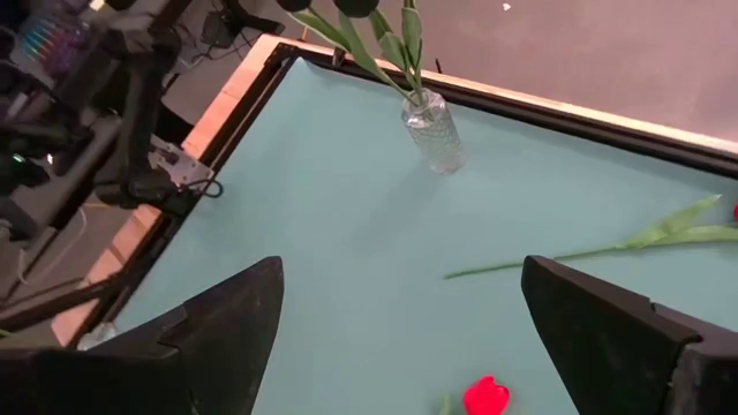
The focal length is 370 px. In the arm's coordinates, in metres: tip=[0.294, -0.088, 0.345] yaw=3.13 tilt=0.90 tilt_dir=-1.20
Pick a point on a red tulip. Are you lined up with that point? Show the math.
Red tulip: pixel (488, 395)
Going straight down, the gripper lands at: (528, 358)
Gap right in the image ≈ -0.043 m
Gap up in the image ≈ -0.036 m
Image right, in the arm's axes = (cos(yaw), sin(yaw)) = (cos(3.13), sin(3.13)) = (-1.000, 0.012)
Image up, in the arm's axes = (-sin(yaw), cos(yaw)) = (-0.012, -1.000)
Move = gap right × image right + gap up × image up = -0.043 × (-1.000, 0.012) + (-0.036) × (-0.012, -1.000) = (0.043, 0.035) m
Target = tip + move = (0.294, -0.088) + (0.043, 0.035) = (0.337, -0.053) m
Distance to move = √(0.043² + 0.035²) = 0.055 m
Lined up (within 0.02 m)? 0.055 ≥ 0.02, so no
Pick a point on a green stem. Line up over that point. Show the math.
Green stem: pixel (593, 253)
Going straight down, the gripper lands at: (528, 358)
Gap right in the image ≈ 0.084 m
Gap up in the image ≈ 0.105 m
Image right, in the arm's axes = (cos(yaw), sin(yaw)) = (cos(3.13), sin(3.13)) = (-1.000, 0.012)
Image up, in the arm's axes = (-sin(yaw), cos(yaw)) = (-0.012, -1.000)
Move = gap right × image right + gap up × image up = 0.084 × (-1.000, 0.012) + 0.105 × (-0.012, -1.000) = (-0.085, -0.104) m
Target = tip + move = (0.294, -0.088) + (-0.085, -0.104) = (0.209, -0.192) m
Distance to move = √((-0.085)² + (-0.104)²) = 0.134 m
Already lined up (within 0.02 m)? 0.134 ≥ 0.02, so no
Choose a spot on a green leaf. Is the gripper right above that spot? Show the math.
Green leaf: pixel (308, 19)
Going straight down, the gripper lands at: (528, 358)
Gap right in the image ≈ -0.119 m
Gap up in the image ≈ 0.271 m
Image right, in the arm's axes = (cos(yaw), sin(yaw)) = (cos(3.13), sin(3.13)) = (-1.000, 0.012)
Image up, in the arm's axes = (-sin(yaw), cos(yaw)) = (-0.012, -1.000)
Move = gap right × image right + gap up × image up = -0.119 × (-1.000, 0.012) + 0.271 × (-0.012, -1.000) = (0.116, -0.272) m
Target = tip + move = (0.294, -0.088) + (0.116, -0.272) = (0.410, -0.360) m
Distance to move = √(0.116² + (-0.272)²) = 0.296 m
Lined up (within 0.02 m)? 0.296 ≥ 0.02, so no
